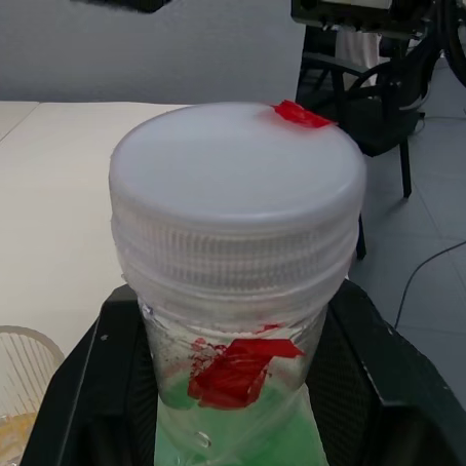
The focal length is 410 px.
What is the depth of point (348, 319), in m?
0.067
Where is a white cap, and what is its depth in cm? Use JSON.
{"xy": [267, 256], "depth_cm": 5.2}
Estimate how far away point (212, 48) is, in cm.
60.8
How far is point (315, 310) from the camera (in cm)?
6.1
